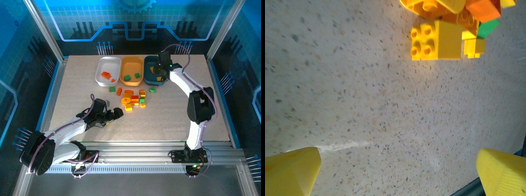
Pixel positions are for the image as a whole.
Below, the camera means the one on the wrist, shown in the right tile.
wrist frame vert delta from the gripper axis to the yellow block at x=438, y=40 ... Up: 55 mm
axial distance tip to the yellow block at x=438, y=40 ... 73 mm
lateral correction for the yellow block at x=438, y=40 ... Right
